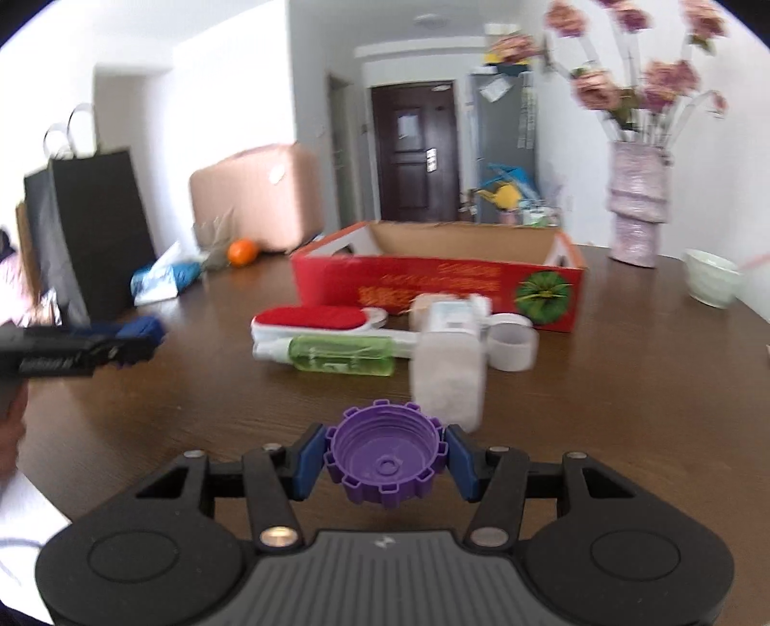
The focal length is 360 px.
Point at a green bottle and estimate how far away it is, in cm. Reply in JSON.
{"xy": [342, 354], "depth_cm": 28.9}
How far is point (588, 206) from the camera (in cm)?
140.4
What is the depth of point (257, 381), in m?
0.304
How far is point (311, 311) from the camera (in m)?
0.356
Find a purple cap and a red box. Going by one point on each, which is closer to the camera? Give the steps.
Purple cap: pixel (385, 460), depth ≈ 12.8 cm
Red box: pixel (433, 284), depth ≈ 36.7 cm
Depths: 12.8 < 36.7
Closer to the camera: purple cap
